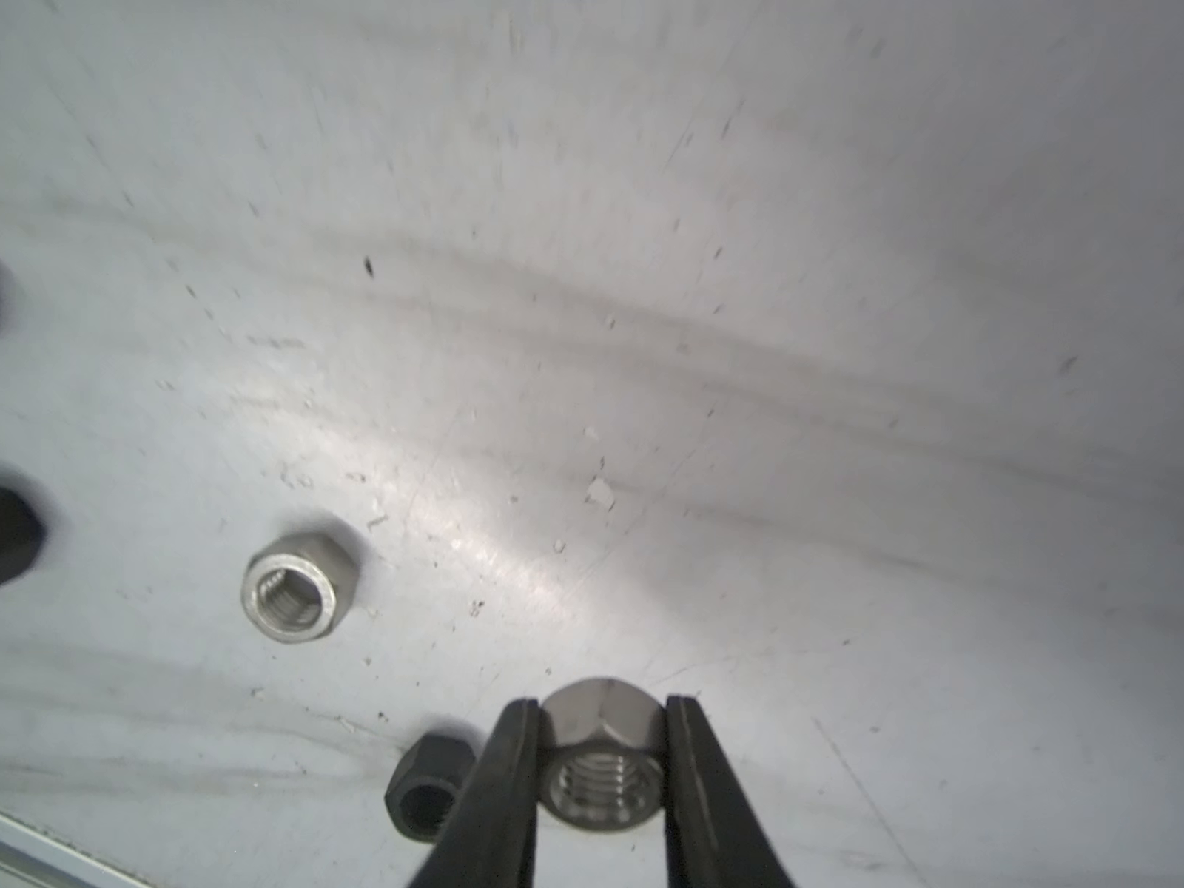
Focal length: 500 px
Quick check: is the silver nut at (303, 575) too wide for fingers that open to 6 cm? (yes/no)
no

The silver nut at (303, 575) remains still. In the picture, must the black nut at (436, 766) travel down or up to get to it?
up

